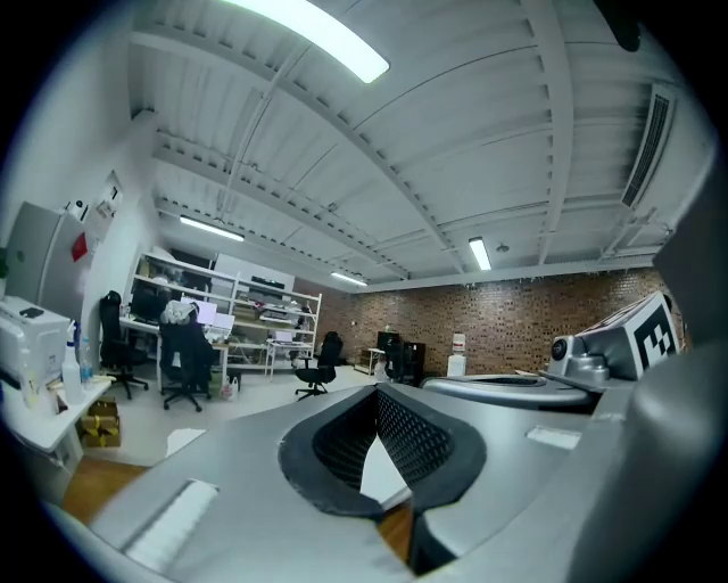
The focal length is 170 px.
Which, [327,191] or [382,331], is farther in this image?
[382,331]

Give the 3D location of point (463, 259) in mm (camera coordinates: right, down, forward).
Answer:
(1985, -740, 3243)

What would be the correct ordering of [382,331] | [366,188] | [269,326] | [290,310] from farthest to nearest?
1. [382,331]
2. [290,310]
3. [269,326]
4. [366,188]

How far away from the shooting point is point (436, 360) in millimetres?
3560

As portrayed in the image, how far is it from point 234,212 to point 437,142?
317.3 cm

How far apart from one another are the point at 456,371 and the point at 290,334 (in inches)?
132.98

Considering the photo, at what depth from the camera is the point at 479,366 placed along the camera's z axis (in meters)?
2.929

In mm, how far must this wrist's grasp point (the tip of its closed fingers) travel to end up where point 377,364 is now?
4247

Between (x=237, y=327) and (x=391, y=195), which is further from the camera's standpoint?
(x=237, y=327)

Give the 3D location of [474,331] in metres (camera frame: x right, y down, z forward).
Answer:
(2.217, 0.773, 3.168)

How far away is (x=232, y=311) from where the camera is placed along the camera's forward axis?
2.682 m

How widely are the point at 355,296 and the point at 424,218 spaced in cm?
401.9

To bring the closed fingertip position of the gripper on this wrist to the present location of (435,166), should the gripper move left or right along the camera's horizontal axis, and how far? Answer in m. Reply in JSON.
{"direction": "right", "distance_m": 0.671}

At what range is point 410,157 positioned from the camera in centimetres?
138.0

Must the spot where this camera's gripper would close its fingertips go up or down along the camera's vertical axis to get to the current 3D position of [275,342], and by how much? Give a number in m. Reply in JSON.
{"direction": "down", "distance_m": 0.874}

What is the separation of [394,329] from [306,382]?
9.045 feet

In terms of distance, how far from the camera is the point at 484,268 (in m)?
2.585

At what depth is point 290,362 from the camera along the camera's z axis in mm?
3526

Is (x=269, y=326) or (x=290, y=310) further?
(x=290, y=310)

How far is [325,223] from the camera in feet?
8.750

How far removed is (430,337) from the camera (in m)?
3.785

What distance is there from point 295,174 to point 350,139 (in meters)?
0.920

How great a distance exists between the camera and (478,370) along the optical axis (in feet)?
9.580

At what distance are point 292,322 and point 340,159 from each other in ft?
10.569

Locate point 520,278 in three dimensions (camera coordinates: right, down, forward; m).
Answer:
(3.083, -0.329, 2.775)

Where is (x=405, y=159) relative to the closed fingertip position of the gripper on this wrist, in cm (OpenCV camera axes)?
(36.4, -138.8, 130.5)

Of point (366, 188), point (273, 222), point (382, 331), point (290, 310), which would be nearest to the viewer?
point (366, 188)
